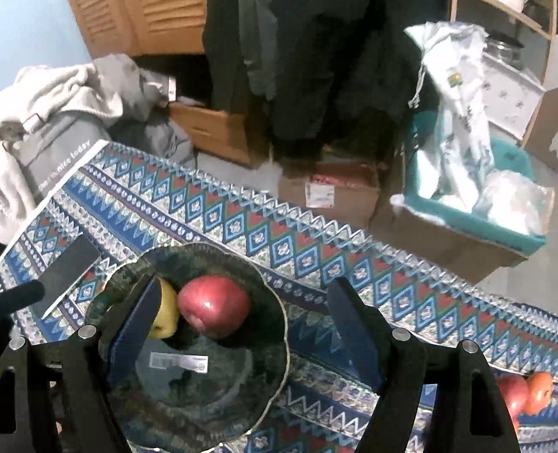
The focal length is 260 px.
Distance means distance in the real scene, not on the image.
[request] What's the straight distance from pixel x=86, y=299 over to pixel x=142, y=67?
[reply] Around 0.841 m, point to point.
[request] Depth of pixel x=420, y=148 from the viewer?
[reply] Its depth is about 0.492 m.
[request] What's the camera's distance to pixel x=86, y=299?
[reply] The depth is 0.308 m.
